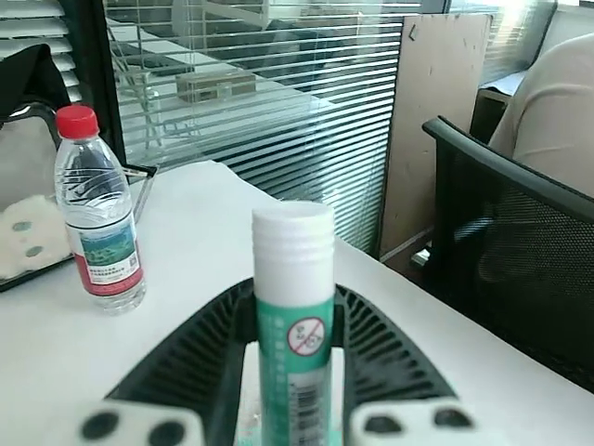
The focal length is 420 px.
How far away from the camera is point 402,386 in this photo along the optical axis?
0.088m

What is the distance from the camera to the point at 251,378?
1.386 feet

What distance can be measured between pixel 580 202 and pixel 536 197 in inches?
1.68

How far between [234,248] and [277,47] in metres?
0.488

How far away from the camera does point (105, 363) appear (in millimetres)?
413

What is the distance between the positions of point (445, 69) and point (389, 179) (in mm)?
343

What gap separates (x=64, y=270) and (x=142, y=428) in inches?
20.28

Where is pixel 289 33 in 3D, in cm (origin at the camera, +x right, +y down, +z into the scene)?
(-3.6, -39.2, 87.0)

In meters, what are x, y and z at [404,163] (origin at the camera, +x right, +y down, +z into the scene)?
(0.291, -0.179, 1.244)

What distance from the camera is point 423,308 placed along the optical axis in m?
0.523

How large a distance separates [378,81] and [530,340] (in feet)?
2.503

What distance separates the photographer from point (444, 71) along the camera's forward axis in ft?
3.884

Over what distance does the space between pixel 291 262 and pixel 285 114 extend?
0.885m

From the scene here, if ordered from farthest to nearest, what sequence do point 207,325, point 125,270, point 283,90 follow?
point 283,90, point 125,270, point 207,325

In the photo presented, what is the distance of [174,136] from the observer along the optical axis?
0.782 meters

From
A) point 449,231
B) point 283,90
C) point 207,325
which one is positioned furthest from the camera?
point 283,90

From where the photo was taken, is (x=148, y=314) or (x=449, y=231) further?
(x=449, y=231)

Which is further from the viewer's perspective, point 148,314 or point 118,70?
point 118,70

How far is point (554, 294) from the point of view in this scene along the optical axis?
1.839 feet

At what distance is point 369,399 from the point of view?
8.5cm

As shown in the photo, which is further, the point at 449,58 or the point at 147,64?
the point at 449,58

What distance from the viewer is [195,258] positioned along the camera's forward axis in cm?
56.0

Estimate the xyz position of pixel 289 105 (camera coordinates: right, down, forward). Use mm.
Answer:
(-39, -268, 955)
